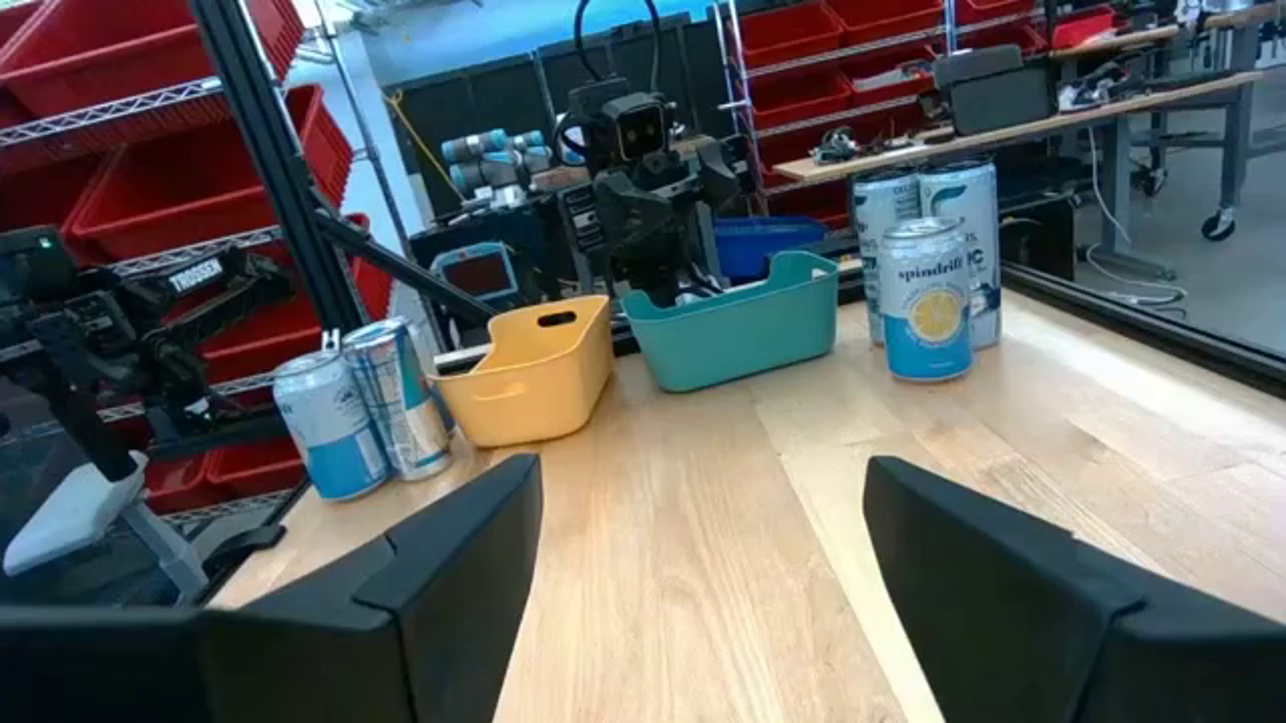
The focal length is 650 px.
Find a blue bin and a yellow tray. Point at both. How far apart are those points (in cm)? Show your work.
Blue bin: at (716, 340), depth ≈ 59.8 cm
Yellow tray: at (525, 400), depth ≈ 56.4 cm
Gap across the image ≈ 17.7 cm
Depth gap = 59.8 - 56.4 = 3.4 cm
Distance = sqrt(gap across the image^2 + depth gap^2) = sqrt(17.7^2 + 3.4^2) = 18.0 cm
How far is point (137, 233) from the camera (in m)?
1.548
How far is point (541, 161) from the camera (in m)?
3.271
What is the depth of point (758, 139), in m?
3.523
